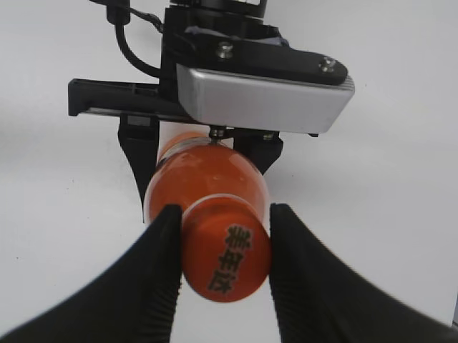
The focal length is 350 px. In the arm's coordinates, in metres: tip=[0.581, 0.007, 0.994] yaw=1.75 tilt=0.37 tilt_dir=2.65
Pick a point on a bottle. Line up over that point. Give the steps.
Bottle: pixel (227, 224)
Spot straight below the gripper: (227, 232)
Error right in the image ≈ -0.003 m
Error up in the image ≈ 0.008 m
Image right, in the arm's axes = (cos(yaw), sin(yaw)) = (cos(1.75), sin(1.75)) = (-0.178, 0.984)
Image up, in the arm's axes = (-sin(yaw), cos(yaw)) = (-0.984, -0.178)
Move = error right · image right + error up · image up = -0.003 · (-0.178, 0.984) + 0.008 · (-0.984, -0.178) = (-0.007, -0.004) m
New position = tip + move = (0.581, 0.007) + (-0.007, -0.004) = (0.574, 0.003) m
Distance to move = √((-0.007)² + (-0.004)²) = 0.008 m
Lined up already (within 0.02 m)? 0.008 < 0.02, so yes
